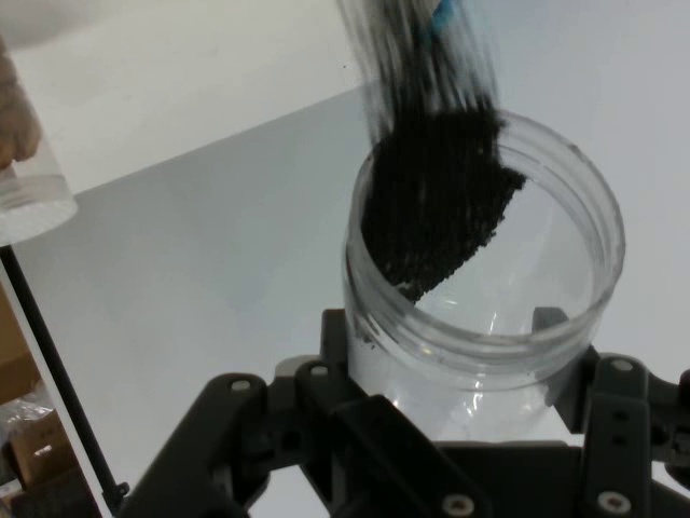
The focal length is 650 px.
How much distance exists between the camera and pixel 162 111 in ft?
2.043

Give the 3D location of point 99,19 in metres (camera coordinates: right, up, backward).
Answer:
(-0.161, 0.156, -0.430)

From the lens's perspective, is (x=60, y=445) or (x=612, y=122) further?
(x=60, y=445)

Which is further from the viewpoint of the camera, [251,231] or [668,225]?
[251,231]

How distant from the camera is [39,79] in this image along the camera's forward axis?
1.535 ft

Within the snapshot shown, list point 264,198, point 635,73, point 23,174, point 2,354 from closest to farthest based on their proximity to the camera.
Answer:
point 23,174, point 635,73, point 264,198, point 2,354

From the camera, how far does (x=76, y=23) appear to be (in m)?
0.422

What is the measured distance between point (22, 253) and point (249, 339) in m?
0.395

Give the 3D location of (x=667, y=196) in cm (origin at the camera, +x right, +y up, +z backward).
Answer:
(37.9, 7.2, -77.4)

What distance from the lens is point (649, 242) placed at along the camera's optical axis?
31.16 inches

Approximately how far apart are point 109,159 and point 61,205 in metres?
0.334

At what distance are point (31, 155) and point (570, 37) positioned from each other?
0.641 m

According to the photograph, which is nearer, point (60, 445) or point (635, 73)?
point (635, 73)

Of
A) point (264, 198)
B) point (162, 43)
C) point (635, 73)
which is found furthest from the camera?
point (264, 198)

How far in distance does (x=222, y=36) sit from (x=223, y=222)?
1.529 ft

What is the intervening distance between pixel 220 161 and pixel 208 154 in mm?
22

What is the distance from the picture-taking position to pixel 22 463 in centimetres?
136.5

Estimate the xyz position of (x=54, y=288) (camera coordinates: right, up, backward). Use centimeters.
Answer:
(-45.7, -4.8, -103.1)

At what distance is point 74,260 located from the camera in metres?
1.023

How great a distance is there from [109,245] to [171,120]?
42.0 cm

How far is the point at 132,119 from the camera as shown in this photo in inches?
23.95

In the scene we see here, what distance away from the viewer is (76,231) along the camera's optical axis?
1.020 m

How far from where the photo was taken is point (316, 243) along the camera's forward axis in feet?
3.104
